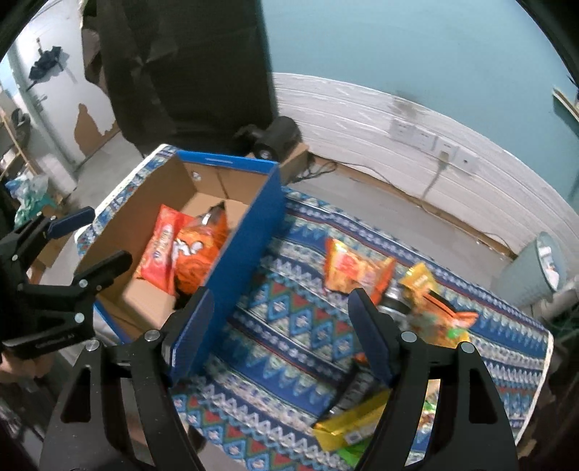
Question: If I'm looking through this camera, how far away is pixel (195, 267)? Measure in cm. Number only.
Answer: 28.0

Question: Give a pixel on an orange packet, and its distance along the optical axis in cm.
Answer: (347, 268), 26.4 centimeters

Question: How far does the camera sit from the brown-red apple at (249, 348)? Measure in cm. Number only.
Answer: brown-red apple not found

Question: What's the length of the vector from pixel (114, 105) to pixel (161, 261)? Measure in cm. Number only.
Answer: 65.0

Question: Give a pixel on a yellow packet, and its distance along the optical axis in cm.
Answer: (423, 282), 23.6 centimeters

